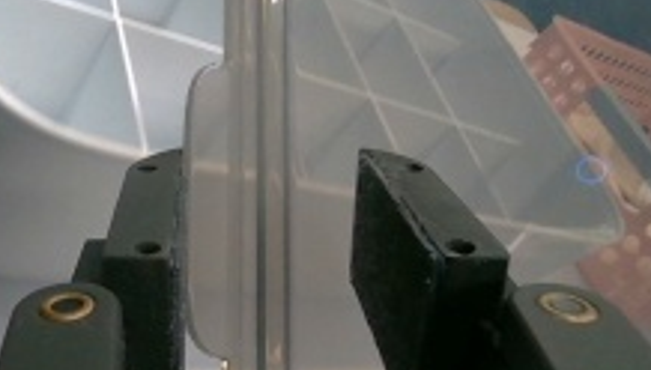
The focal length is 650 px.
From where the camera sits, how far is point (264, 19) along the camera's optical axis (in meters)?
0.111

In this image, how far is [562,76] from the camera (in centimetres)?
25.0

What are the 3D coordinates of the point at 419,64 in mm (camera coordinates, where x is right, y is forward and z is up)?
(27, 200, 36)

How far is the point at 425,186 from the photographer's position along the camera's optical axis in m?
0.096

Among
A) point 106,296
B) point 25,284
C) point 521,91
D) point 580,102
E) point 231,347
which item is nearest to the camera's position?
point 106,296

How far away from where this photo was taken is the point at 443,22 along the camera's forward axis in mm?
210

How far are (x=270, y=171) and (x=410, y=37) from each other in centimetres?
11.3

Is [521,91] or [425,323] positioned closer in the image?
[425,323]

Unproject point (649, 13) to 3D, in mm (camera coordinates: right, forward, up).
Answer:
(130, 293, 70)

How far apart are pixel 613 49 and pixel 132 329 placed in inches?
9.69

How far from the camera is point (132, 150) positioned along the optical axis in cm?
15.1

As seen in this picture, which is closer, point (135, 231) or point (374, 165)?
point (135, 231)

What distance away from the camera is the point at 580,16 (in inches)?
10.15

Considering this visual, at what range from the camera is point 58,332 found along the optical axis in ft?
0.209

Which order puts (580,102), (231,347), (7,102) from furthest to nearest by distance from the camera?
(580,102), (7,102), (231,347)

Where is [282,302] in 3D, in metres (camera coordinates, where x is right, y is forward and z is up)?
(-0.007, 0.094, -0.017)

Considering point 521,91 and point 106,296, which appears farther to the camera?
point 521,91

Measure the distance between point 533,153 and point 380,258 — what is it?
152 millimetres

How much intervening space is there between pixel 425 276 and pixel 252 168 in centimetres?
3.2

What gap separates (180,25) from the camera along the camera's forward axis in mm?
310

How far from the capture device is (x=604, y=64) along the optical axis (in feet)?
0.878

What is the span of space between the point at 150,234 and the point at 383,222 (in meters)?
0.034
